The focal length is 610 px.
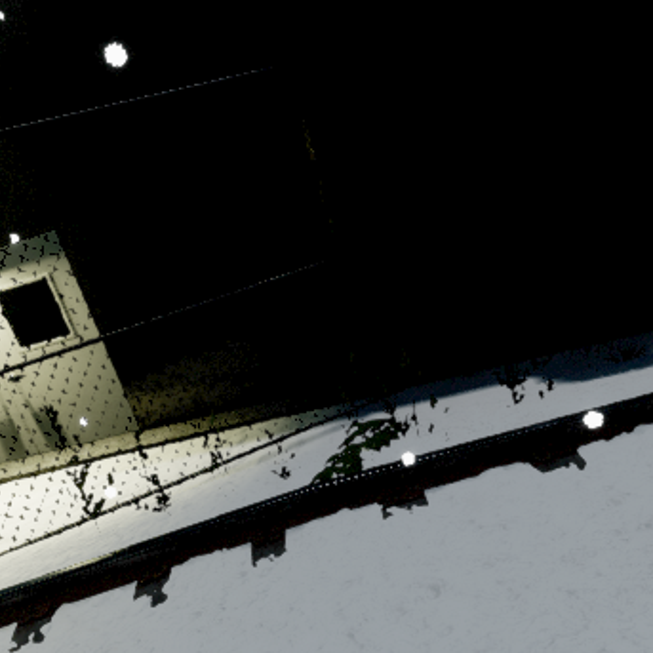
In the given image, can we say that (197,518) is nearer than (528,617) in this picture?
No

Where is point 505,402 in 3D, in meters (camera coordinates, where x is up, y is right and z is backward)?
(-0.62, 1.39, -4.66)

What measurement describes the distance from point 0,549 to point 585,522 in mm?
4935

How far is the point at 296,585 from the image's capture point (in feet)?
9.72

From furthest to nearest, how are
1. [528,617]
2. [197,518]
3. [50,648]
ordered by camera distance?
[197,518]
[50,648]
[528,617]

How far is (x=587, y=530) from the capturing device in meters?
2.75

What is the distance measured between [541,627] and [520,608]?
0.14 meters

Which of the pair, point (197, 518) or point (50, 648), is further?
point (197, 518)

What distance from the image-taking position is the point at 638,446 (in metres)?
3.36

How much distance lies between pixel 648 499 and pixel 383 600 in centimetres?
137

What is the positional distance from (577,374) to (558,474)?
1.98 m

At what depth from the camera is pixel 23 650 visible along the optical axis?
3107mm

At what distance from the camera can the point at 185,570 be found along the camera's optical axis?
11.1 feet

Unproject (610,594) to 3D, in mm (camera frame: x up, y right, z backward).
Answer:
(-1068, 1127, -2249)

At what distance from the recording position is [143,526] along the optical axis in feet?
13.9

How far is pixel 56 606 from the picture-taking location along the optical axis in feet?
11.2

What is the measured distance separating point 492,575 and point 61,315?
6.23 metres

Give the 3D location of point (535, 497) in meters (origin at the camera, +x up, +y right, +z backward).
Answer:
(-0.93, 1.12, -3.12)

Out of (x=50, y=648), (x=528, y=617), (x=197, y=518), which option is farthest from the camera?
(x=197, y=518)

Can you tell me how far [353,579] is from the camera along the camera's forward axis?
2.89 m

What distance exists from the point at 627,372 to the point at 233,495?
3.08 metres

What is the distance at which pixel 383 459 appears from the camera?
13.5 ft
